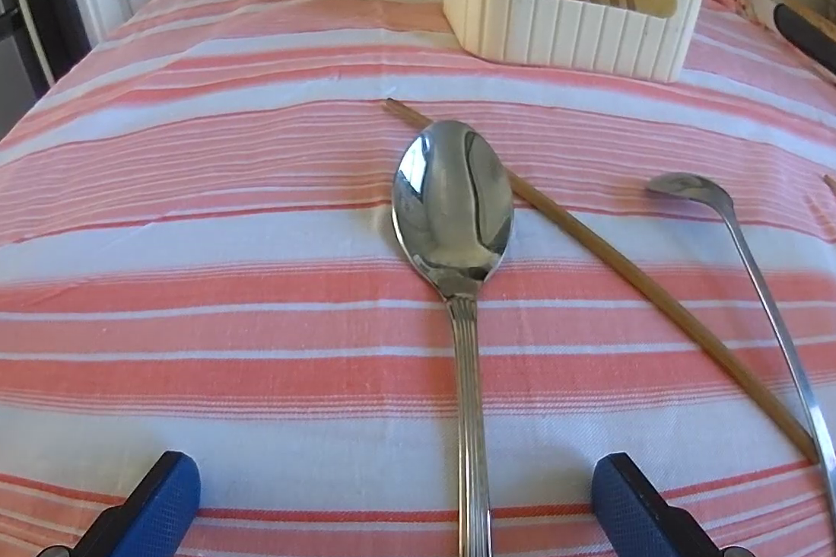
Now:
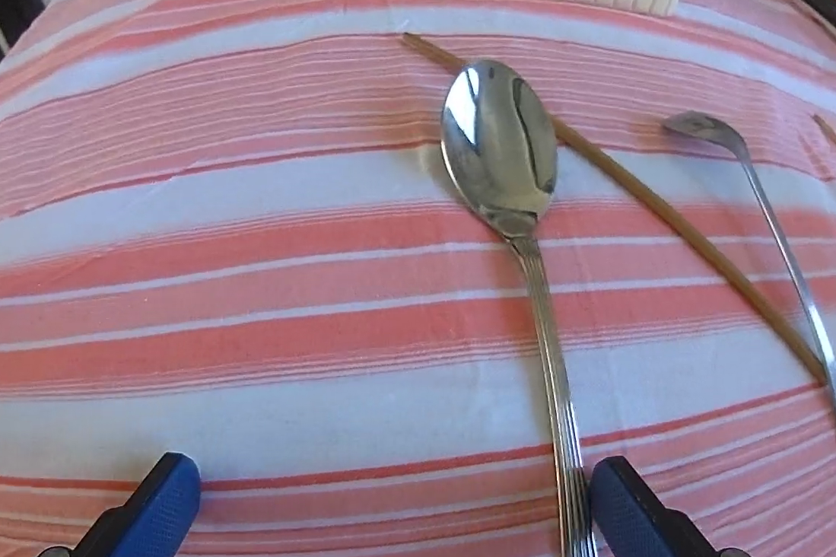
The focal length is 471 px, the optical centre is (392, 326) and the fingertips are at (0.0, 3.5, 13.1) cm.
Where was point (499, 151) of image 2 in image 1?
[445, 207]
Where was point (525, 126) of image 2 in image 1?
[474, 182]
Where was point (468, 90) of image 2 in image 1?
[421, 147]
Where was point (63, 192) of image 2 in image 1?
[58, 226]
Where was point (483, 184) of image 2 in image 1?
[423, 240]
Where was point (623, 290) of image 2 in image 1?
[569, 355]
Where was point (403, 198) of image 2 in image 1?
[349, 255]
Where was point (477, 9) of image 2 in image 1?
[468, 77]
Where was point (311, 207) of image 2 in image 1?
[261, 259]
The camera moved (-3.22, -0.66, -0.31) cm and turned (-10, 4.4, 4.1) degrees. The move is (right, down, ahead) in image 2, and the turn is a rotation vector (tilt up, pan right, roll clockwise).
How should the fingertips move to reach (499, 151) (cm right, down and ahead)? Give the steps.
In image 1: (445, 207)
Lens distortion: small
Corrected for the turn = (445, 207) rotated by (10, -4.4, -4.1) degrees = (399, 113)
Disparity in x = 399 - 499 = -100 px
Pixels from centre = 399 - 392 = 7 px
Depth = (focal length * move right - pixels from centre * move ahead) / disparity = (471 * (-3.22) - 7 * (-0.31)) / (-100) = (-1516.62 - (-2.17)) / (-100) = -1514.45 / (-100) = 15.1 cm
Right of the camera: about 3.7 cm
Down from the camera: about -6.1 cm
From the fingertips = (right, down, depth) - fingertips = (3.7, -6.1, 15.1) - (0.0, 3.5, 13.1) = (3.7, -9.6, 2.0) cm
Would closing now pinch that exact spot? no
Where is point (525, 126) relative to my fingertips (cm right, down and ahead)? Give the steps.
In image 1: (474, 182)
Lens distortion: too large to triangulate
Estimated depth: about 14.4 cm
Right of the camera: about 4.5 cm
Down from the camera: about -6.7 cm
From the fingertips = (right, down, depth) - fingertips = (4.5, -6.7, 14.4) - (0.0, 3.5, 13.1) = (4.5, -10.2, 1.3) cm
Would closing now pinch that exact spot? no
